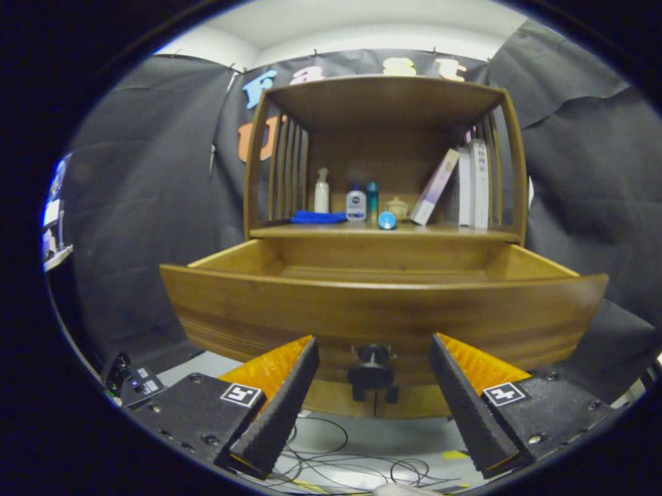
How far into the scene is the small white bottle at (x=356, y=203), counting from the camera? About 0.652 m.
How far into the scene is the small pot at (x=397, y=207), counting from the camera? About 0.591 m.
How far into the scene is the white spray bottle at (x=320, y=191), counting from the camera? About 0.690 m.
